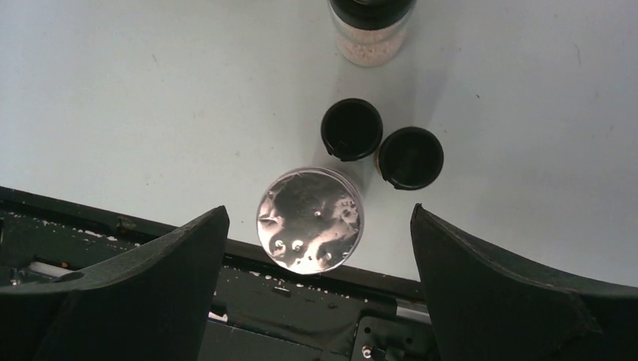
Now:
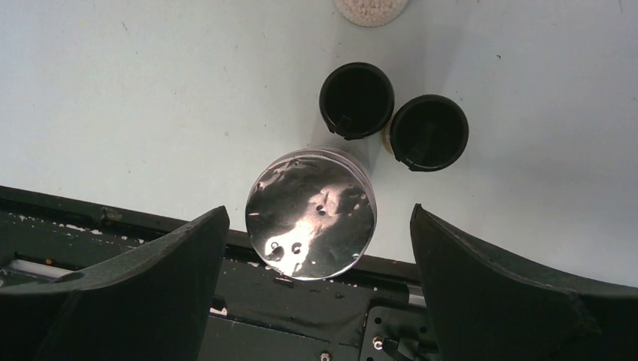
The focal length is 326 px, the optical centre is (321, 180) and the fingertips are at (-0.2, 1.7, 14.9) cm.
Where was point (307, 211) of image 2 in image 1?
[307, 216]
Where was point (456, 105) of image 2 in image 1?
[433, 136]
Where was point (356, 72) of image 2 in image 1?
[352, 106]
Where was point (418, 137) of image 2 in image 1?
[402, 160]
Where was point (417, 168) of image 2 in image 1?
[400, 187]
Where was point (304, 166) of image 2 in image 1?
[306, 179]
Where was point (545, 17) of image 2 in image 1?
[517, 66]
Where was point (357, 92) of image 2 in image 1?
[352, 123]
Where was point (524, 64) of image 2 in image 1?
[499, 103]
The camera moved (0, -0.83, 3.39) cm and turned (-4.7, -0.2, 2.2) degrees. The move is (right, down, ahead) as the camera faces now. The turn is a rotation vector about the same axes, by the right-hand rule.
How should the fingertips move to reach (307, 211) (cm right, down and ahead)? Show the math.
In image 1: (307, 216)
Lens distortion: small
Without the rotation = (307, 216) rotated by (4.7, 0.2, -2.2) degrees = (309, 190)
Disparity in y = 190 - 211 = -21 px
Pixels from centre = 190 - 180 = 10 px
Depth = (focal length · move down - pixels from centre · move ahead) / disparity = (326 · (-0.83) - 10 · 3.39) / (-21) = (-270.58 - 33.9) / (-21) = -304.48 / (-21) = 14.5 cm
Right of the camera = (x - centre x) · depth / focal length = (307 - 321) · 14.5 / 326 = -0.6 cm
Down from the camera = (y - centre y) · depth / focal length = (211 - 180) · 14.5 / 326 = 1.4 cm
From the fingertips = (right, down, depth) - fingertips = (-0.6, 1.4, 14.5) - (-0.2, 1.7, 14.9) = (-0.4, -0.3, -0.4) cm
Would closing now pinch that exact spot? yes
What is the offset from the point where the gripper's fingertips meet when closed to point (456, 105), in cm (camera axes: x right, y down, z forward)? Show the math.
In image 1: (433, 136)
Lens distortion: small
Without the rotation = (433, 136) rotated by (4.7, 0.2, -2.2) degrees = (434, 104)
Disparity in x = 434 - 456 = -22 px
Pixels from centre = 434 - 321 = 113 px
Depth = (focal length · move right - pixels from centre · move ahead) / disparity = (326 · 0 - 113 · 3.39) / (-22) = (0 - 383.07) / (-22) = -383.07 / (-22) = 17.4 cm
Right of the camera = (x - centre x) · depth / focal length = (456 - 321) · 17.4 / 326 = 7.2 cm
Down from the camera = (y - centre y) · depth / focal length = (105 - 180) · 17.4 / 326 = -4.0 cm
From the fingertips = (right, down, depth) - fingertips = (7.2, -4.0, 17.4) - (-0.2, 1.7, 14.9) = (7.4, -5.7, 2.5) cm
Would closing now pinch that exact spot? no
